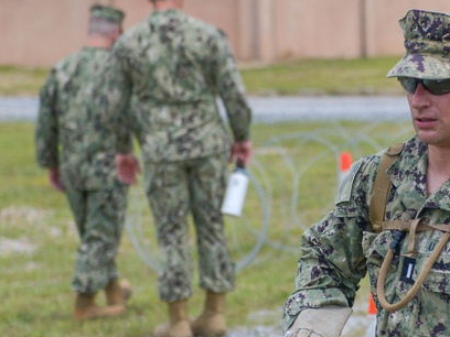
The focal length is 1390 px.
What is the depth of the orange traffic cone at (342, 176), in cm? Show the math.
Edge pixels: (342, 151), (340, 199)
Real size ≈ 30.0 cm
Size in pixels = √((342 − 340)² + (199 − 151)²) = 48 px
Distance = focal length × real size / size in pixels = 1390 × 30.0 / 48 = 868.8 cm
